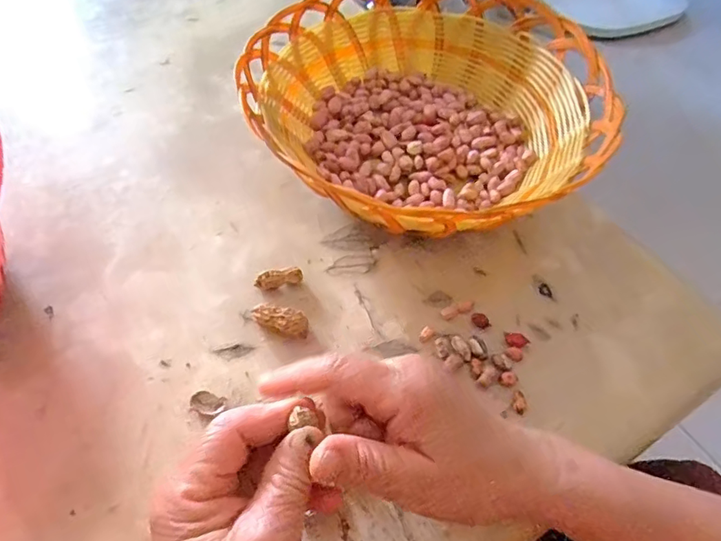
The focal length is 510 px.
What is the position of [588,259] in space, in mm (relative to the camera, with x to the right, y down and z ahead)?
(173, -8, 400)

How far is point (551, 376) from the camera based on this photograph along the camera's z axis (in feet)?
1.126

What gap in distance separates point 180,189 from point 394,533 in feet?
0.967

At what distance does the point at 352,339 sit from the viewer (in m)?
0.344

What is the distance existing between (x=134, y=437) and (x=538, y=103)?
38.4 cm

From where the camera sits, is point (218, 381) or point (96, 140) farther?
point (96, 140)

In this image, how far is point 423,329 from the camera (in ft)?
1.154

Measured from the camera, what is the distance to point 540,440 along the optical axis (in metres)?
0.264

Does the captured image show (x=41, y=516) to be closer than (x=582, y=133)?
Yes

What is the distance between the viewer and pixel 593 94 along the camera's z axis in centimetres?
37.9

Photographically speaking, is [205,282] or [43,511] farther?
[205,282]

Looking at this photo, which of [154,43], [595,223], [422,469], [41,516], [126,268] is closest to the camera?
[422,469]

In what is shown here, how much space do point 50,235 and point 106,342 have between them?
10.6 centimetres

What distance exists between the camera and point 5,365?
1.058 ft

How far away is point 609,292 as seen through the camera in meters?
0.385

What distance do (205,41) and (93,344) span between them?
32.9 centimetres

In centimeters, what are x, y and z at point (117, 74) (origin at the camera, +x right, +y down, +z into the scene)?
(-23.8, -19.1, 47.7)

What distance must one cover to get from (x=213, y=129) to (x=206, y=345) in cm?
20.8

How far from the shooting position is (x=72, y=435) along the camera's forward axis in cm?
29.9

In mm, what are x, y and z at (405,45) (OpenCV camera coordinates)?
(39, -201, 456)

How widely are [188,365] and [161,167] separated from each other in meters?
0.183

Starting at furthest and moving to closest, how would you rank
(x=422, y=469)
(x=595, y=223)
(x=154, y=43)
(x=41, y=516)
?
(x=154, y=43), (x=595, y=223), (x=41, y=516), (x=422, y=469)

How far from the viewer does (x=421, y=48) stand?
1.498ft
